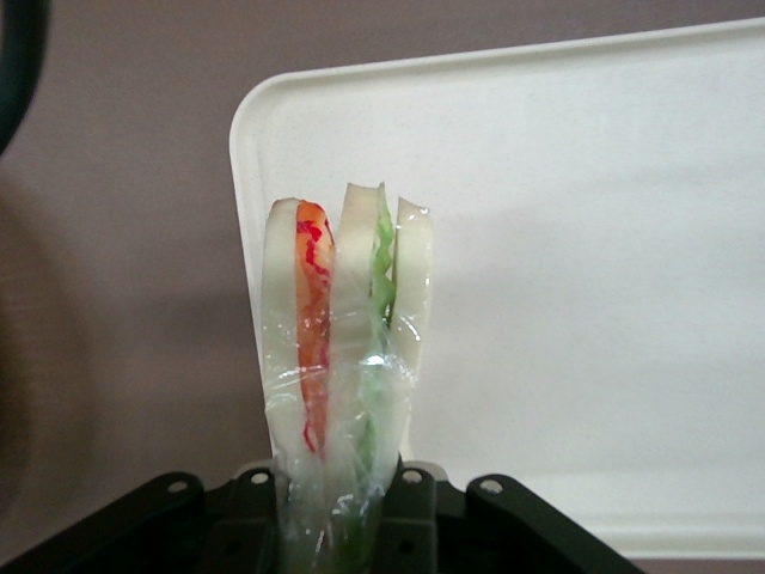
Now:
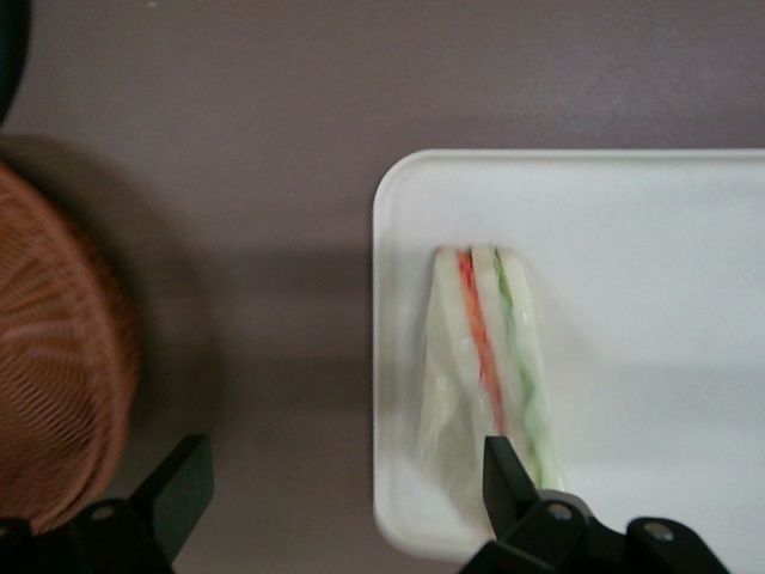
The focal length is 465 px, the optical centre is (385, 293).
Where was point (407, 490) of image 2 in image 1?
hidden
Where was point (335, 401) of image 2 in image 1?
[225, 393]
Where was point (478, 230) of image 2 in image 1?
[356, 164]
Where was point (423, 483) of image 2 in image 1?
hidden
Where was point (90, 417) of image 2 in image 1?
out of view
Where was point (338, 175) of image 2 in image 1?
[190, 121]
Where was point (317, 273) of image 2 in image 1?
[182, 241]
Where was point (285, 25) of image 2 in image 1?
out of view
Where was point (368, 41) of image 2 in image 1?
out of view
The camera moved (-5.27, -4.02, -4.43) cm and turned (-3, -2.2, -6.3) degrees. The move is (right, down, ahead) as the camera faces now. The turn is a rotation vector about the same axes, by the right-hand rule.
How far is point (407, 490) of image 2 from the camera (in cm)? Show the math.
In image 1: hidden, so can't triangulate
Estimated depth ≈ 32.2 cm
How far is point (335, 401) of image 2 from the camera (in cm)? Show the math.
In image 1: (225, 393)
Lens distortion: small
Corrected for the turn = (225, 393) rotated by (3, 2.2, 6.3) degrees = (238, 350)
Shift in x = 238 - 335 = -97 px
Pixels from centre = 238 - 385 = -147 px
Depth = (focal length × move right - pixels from centre × move ahead) / shift = (465 × (-5.27) - (-147) × (-4.43)) / (-97) = (-2450.55 - 651.21) / (-97) = -3101.76 / (-97) = 32.0 cm
